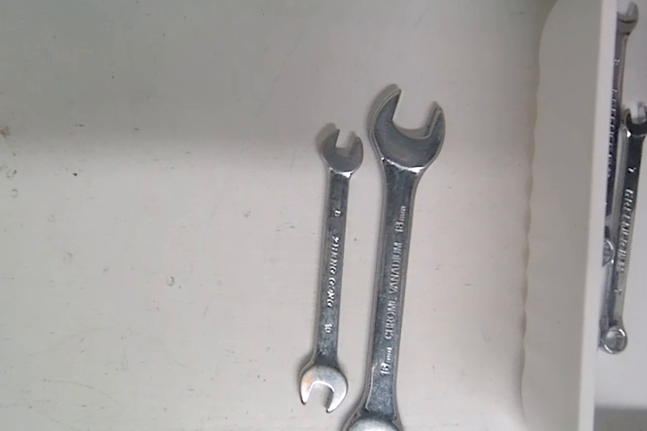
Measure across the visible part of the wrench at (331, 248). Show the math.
Actual size ≈ 10.4 cm
Edge pixels: (323, 386), (338, 150)
Size in pixels = sqrt((338 - 323)^2 + (386 - 150)^2) = 236 px
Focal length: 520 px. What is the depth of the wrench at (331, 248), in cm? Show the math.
Depth = focal length * actual size / size in pixels = 520 * 10.4 / 236 = 22.9 cm
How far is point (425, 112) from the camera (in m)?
0.246
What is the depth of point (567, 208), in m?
0.206
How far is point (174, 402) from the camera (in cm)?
24.3
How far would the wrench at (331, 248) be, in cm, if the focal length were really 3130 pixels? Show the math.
Depth = focal length * actual size / size in pixels = 3130 * 10.4 / 236 = 137.9 cm
